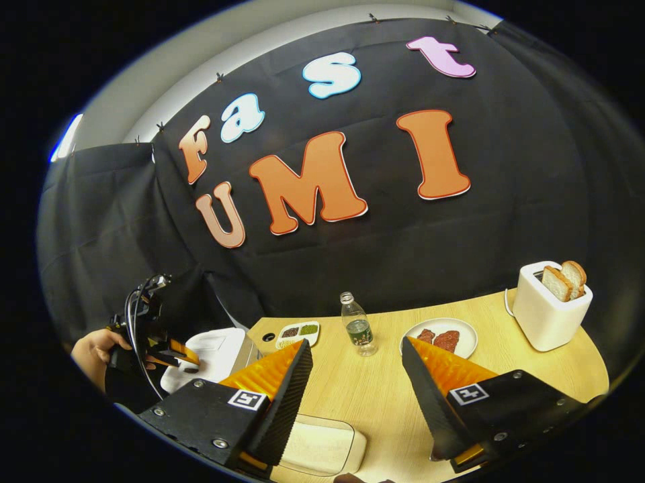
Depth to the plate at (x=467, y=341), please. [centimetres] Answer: 37.4
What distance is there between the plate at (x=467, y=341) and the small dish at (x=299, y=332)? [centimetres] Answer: 54.2
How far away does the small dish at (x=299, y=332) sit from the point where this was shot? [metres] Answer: 0.696
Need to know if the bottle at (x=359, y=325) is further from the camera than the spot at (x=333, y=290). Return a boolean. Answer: False
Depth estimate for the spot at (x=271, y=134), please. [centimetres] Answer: 63.4
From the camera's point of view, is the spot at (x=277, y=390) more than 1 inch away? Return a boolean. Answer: True
